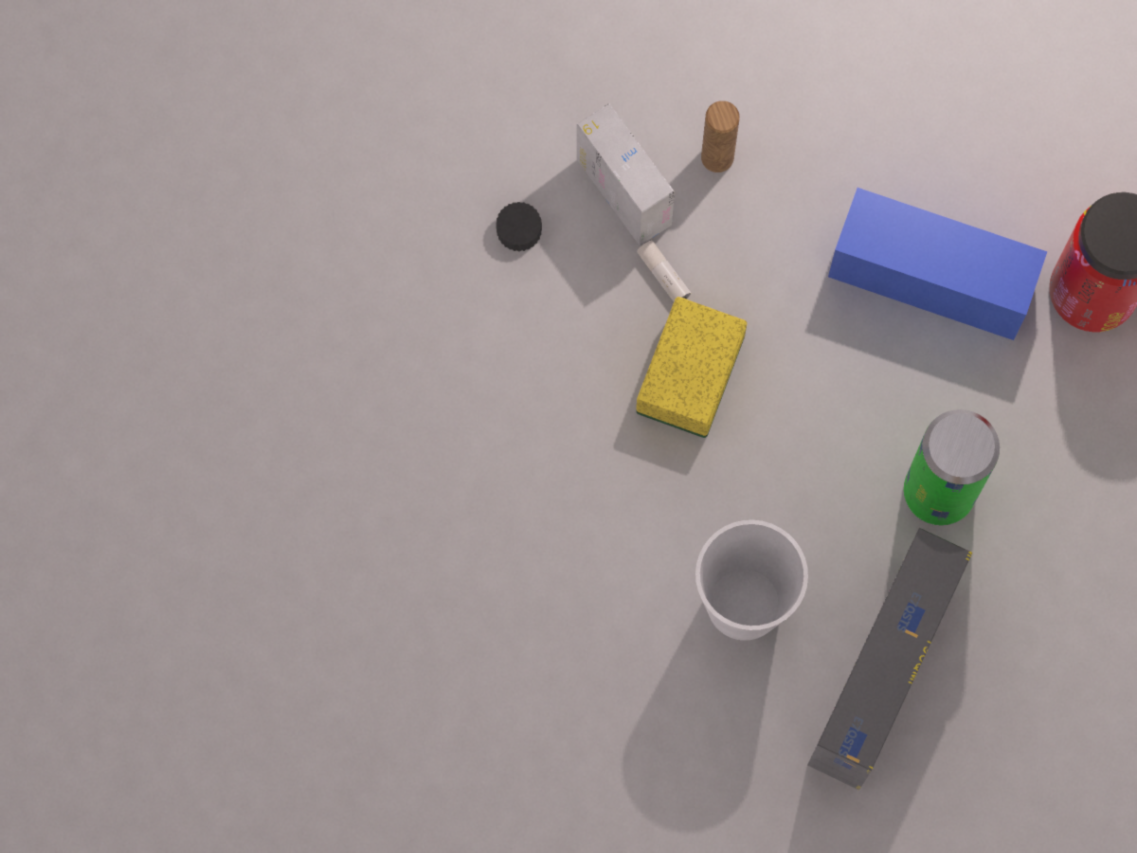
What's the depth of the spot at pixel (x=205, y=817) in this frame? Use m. 2.09 m
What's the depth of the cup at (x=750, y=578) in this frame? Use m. 2.12 m
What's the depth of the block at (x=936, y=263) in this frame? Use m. 2.12 m
